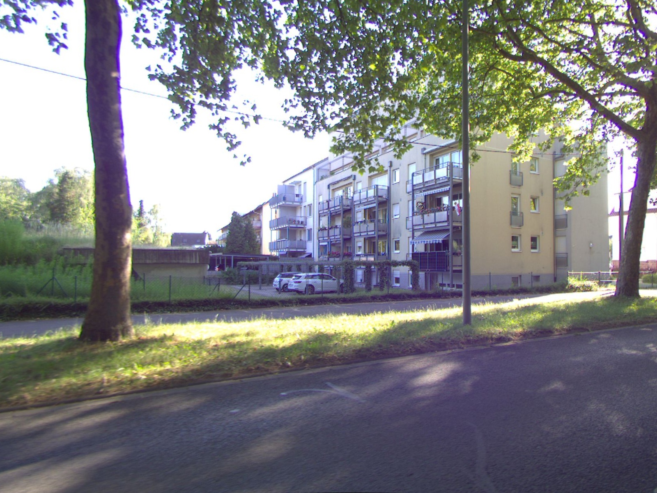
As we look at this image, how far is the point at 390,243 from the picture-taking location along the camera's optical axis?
3315 centimetres

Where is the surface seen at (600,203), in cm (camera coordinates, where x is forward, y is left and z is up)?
(2994, -2097, 315)

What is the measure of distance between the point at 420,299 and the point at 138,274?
1160 cm

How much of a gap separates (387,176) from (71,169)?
52.1 m

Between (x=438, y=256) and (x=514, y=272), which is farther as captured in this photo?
(x=514, y=272)

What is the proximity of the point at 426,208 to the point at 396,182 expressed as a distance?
444 cm

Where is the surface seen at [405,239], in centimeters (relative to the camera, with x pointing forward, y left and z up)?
(3125, -603, 53)

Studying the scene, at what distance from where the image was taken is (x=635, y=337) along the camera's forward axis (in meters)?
7.29

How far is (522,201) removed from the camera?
2781 centimetres

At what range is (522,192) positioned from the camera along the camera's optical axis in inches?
1098

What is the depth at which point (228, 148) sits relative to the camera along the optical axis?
805cm

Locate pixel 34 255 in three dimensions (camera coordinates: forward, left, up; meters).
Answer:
(15.83, 10.91, -0.32)

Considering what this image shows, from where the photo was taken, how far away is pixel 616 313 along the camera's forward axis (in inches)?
378

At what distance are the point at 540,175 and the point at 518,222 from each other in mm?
4245

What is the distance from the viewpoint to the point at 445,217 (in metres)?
25.2

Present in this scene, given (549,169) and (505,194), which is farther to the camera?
(549,169)

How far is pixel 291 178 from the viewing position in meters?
54.2

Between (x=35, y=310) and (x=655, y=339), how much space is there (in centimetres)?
1461

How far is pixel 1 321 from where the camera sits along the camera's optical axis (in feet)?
35.0

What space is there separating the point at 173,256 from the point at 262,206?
164 ft

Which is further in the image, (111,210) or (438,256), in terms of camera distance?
(438,256)

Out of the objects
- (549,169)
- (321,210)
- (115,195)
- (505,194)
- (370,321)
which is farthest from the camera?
(321,210)

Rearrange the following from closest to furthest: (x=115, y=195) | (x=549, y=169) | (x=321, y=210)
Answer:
(x=115, y=195) → (x=549, y=169) → (x=321, y=210)
